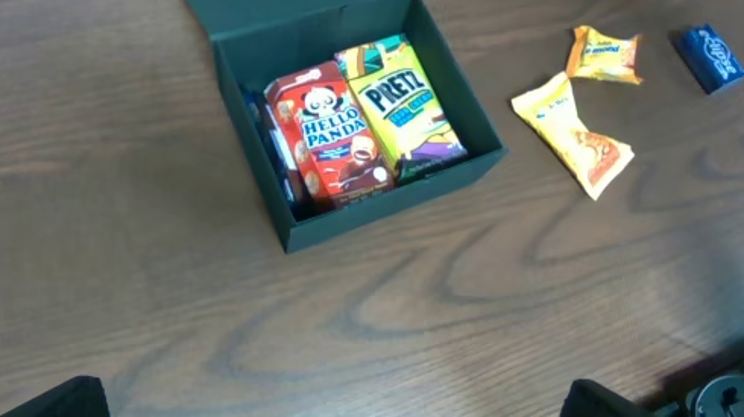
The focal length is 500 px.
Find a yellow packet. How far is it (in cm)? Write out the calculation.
Pixel: (594, 155)
Opposite edges: (538, 89), (614, 176)
Apparent size = √((614 − 538)² + (176 − 89)²) = 116 px
True size ≈ 11.8 cm
Depth = focal length × true size ÷ apparent size = 500 × 11.8 ÷ 116 = 50.9 cm
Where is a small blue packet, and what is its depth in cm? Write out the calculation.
Pixel: (712, 62)
Opposite edges: (689, 29), (728, 85)
Apparent size = √((728 − 689)² + (85 − 29)²) = 68 px
True size ≈ 7.8 cm
Depth = focal length × true size ÷ apparent size = 500 × 7.8 ÷ 68 = 57.4 cm
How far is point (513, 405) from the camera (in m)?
0.435
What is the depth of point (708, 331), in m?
0.477
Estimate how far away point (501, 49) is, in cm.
54.6
